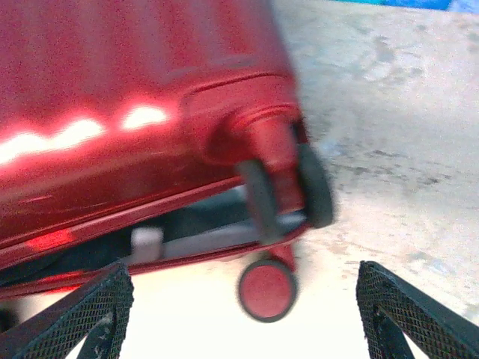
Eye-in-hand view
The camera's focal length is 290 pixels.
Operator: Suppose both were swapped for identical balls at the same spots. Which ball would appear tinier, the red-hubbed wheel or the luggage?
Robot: The red-hubbed wheel.
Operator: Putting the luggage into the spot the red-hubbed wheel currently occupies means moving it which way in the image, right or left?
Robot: Right.
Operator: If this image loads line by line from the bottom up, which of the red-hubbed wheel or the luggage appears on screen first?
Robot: The red-hubbed wheel.
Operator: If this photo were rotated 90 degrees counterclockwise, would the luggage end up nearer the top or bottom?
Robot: Bottom.
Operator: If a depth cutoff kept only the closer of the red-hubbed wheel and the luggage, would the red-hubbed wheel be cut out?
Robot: Yes.
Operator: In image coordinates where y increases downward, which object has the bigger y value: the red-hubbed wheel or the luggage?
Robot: The red-hubbed wheel.
